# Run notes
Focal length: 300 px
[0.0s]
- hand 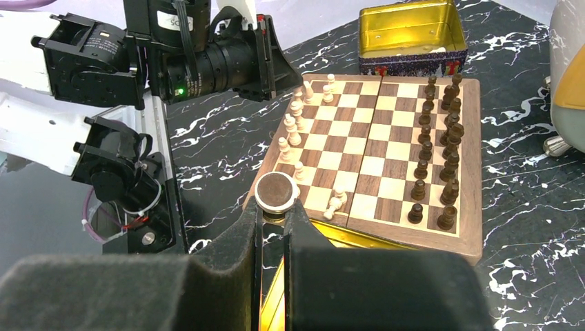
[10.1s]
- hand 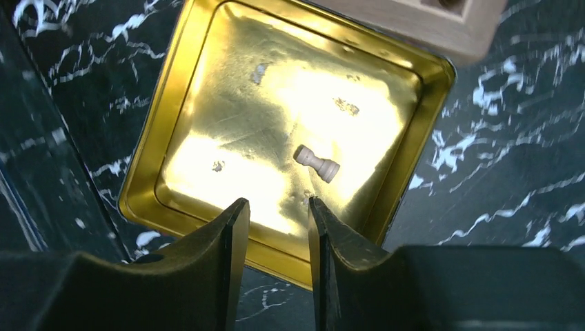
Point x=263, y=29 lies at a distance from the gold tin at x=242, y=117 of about 7 centimetres.
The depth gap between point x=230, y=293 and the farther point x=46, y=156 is 14 centimetres.
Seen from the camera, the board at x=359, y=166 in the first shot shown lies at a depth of 40 centimetres.
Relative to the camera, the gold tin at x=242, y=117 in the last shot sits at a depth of 23 centimetres.
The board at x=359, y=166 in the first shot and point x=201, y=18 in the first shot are 26 centimetres apart.
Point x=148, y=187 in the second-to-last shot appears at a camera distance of 44 centimetres.
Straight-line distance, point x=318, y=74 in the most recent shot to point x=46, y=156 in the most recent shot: 24 centimetres.
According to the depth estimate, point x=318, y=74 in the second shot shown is 23 centimetres from the camera.
